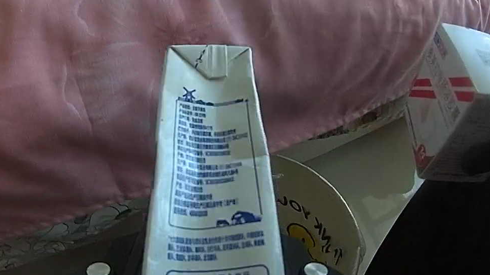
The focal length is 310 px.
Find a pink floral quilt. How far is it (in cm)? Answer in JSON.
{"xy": [107, 29], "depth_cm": 17.6}
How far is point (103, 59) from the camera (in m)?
0.178
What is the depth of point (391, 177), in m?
0.734
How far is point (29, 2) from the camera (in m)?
0.167
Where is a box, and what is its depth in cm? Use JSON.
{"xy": [469, 110], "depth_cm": 7.8}
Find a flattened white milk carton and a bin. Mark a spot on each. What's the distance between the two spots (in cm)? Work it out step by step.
Flattened white milk carton: pixel (212, 200), depth ≈ 8.7 cm
Bin: pixel (333, 190), depth ≈ 37.2 cm
Offset across the image ≈ 16.6 cm
Depth offset = 37.2 - 8.7 = 28.5 cm
Total distance = √(offset across the image² + depth offset²) = √(16.6² + 28.5²) = 33.0 cm
